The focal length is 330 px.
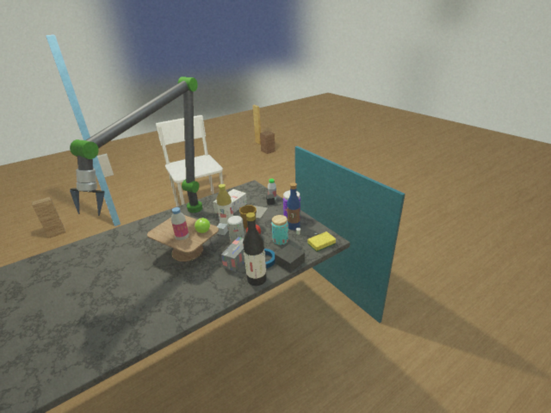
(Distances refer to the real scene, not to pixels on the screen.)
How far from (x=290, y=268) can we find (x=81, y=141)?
0.88 metres

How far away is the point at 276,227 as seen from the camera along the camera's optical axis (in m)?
1.42

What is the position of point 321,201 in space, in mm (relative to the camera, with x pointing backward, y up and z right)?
(-2097, 30, 293)

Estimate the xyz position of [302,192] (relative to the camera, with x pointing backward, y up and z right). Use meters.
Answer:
(-2.239, 0.096, 0.184)

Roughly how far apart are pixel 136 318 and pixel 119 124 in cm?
71.1

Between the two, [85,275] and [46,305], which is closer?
[46,305]

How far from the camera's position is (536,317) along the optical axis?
6.599 feet

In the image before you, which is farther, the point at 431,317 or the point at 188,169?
the point at 431,317

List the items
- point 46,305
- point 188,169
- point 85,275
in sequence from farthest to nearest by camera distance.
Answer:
point 188,169, point 85,275, point 46,305

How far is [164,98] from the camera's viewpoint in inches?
55.08

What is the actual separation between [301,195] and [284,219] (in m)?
0.85

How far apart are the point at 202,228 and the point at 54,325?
607 mm

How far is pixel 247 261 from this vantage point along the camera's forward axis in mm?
1217

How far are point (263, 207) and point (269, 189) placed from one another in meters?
0.11

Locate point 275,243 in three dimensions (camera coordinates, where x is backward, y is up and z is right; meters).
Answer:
(-1.477, -0.164, -0.002)

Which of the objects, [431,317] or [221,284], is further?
[431,317]

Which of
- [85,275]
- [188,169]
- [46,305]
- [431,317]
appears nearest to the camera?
[46,305]

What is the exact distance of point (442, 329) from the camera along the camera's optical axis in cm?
196.2

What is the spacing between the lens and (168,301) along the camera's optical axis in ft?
4.00

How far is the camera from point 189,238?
1359 mm

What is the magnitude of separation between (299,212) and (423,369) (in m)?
1.10

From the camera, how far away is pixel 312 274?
241.5 cm

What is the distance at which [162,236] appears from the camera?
1.38 metres
